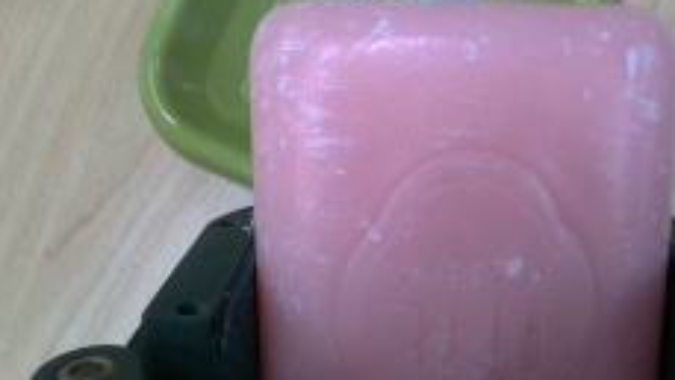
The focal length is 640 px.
Measured from the camera, the pink soap bar at pixel <467, 290> is 7.1 centimetres away.
In terms of distance to the camera, between the spot at pixel <529, 240> and the spot at pixel <86, 245> the larger belongs to the spot at pixel <86, 245>.
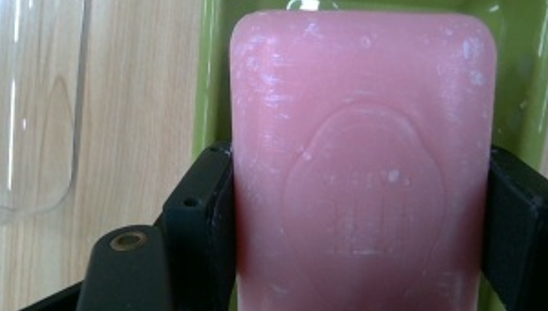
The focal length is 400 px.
Measured from the camera, the pink soap at pixel <362, 191> is 7.1 centimetres away.
In terms of distance to the camera, between the spot at pixel <386, 132> and the green dish at pixel <547, 8> the larger belongs to the green dish at pixel <547, 8>.
